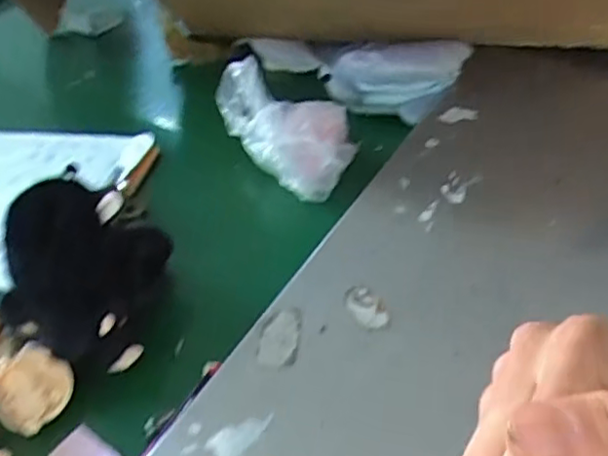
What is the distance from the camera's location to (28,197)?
431 millimetres

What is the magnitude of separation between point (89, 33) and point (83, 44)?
2.5 centimetres

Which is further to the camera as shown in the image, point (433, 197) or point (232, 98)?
point (232, 98)

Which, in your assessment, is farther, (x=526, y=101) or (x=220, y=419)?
(x=526, y=101)

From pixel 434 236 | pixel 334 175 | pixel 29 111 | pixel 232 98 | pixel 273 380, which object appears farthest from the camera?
pixel 29 111

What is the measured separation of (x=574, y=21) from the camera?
67.4 cm

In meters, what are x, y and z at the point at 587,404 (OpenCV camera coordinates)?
(0.077, 0.048, 0.171)

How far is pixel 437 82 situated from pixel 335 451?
15.84 inches

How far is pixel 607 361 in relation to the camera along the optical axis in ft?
0.608

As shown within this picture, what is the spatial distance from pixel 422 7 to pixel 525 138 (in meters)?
0.237

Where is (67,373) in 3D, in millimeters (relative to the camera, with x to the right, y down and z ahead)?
(-158, 97, 422)

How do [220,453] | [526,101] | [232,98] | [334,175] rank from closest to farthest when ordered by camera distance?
[220,453] < [334,175] < [232,98] < [526,101]

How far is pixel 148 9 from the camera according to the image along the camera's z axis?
847 millimetres

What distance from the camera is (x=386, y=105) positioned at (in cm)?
63.5

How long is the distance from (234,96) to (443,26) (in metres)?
0.216

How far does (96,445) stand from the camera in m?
0.396

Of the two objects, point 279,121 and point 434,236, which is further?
point 279,121

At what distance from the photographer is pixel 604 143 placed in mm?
701

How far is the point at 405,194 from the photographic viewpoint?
1.683 ft

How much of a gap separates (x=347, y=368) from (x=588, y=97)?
422mm

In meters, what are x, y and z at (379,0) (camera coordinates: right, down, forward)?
(0.065, -0.196, 0.544)

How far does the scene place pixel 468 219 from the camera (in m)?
0.480

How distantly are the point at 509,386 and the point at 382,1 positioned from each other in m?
0.419
